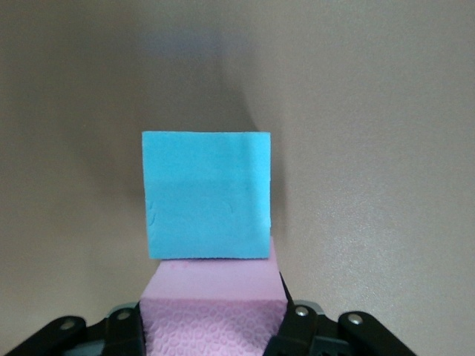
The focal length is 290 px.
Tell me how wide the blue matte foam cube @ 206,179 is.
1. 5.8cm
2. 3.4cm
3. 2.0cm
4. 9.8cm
1. 5.8cm

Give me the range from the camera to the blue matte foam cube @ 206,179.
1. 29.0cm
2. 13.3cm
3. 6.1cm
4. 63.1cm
2. 13.3cm

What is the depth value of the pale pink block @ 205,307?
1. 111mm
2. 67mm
1. 111mm

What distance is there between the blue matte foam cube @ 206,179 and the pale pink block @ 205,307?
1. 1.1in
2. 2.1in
2. 2.1in

